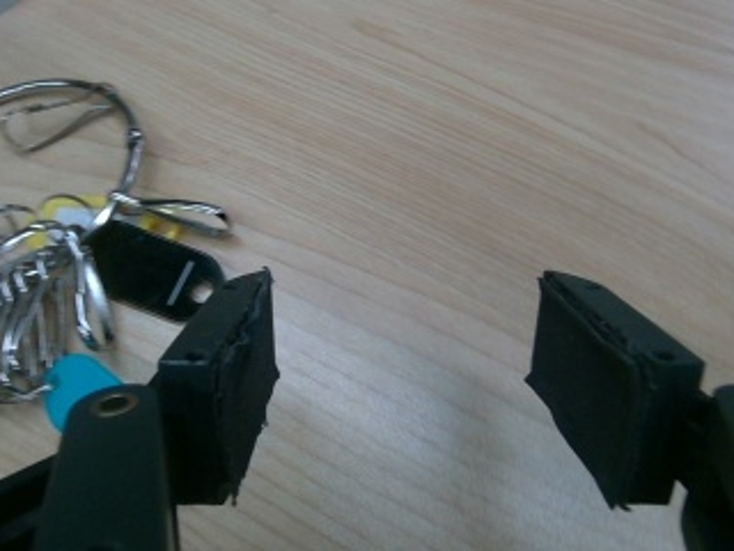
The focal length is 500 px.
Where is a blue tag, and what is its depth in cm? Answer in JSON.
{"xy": [79, 375], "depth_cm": 13.0}
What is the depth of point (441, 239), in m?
0.157
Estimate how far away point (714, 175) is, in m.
0.171
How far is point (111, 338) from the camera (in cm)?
14.0
